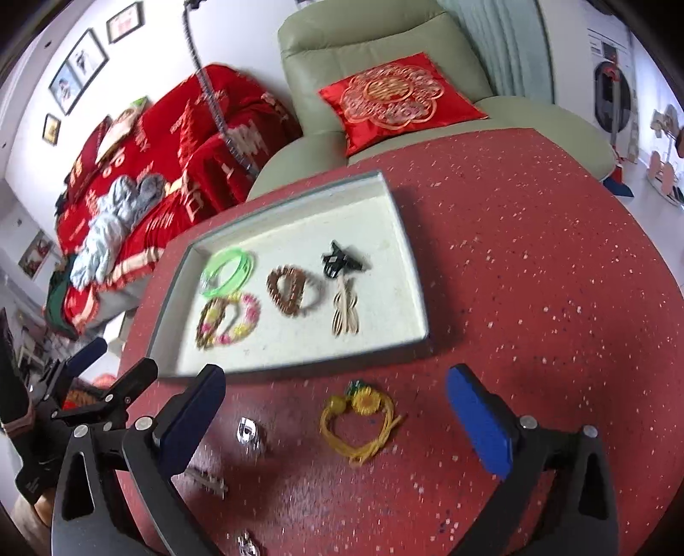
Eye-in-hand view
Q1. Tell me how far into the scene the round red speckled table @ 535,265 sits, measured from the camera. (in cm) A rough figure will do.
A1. 18 cm.

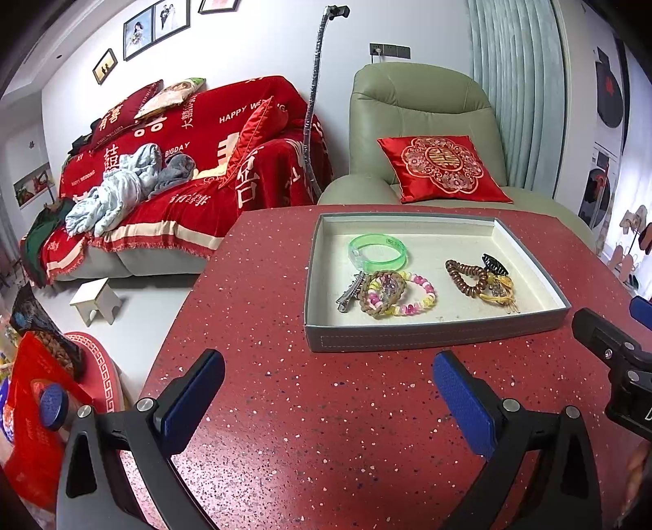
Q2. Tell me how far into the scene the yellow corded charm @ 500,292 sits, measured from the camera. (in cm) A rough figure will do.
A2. 24 cm.

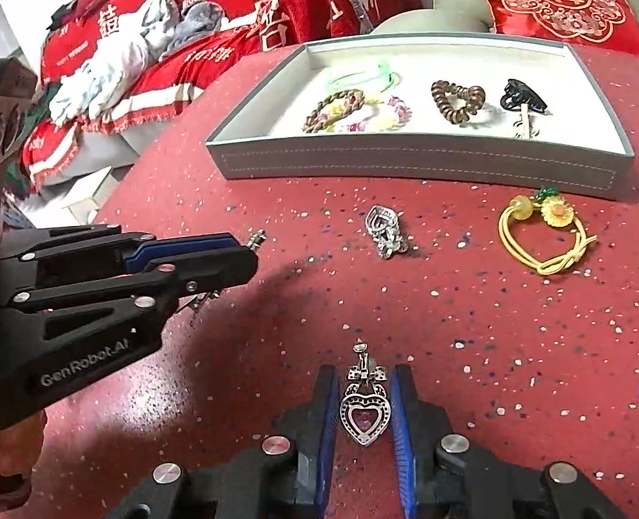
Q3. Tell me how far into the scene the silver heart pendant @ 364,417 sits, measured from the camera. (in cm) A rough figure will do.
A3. 12 cm.

